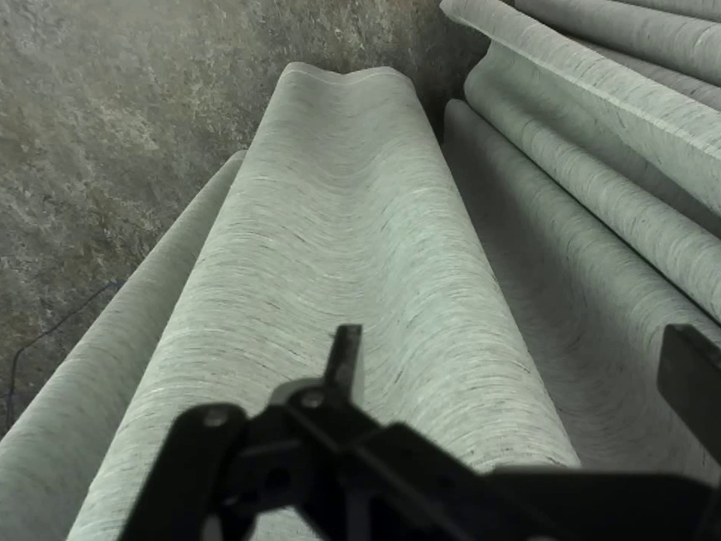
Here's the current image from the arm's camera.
more distant of the surface at 429,43 / the curtain seen at 369,247	The surface at 429,43.
measured depth of the surface at 8,500	0.414m.
depth at the can seen at 0,188	Not in the image.
the surface at 697,515 depth (from camera)	0.082m.
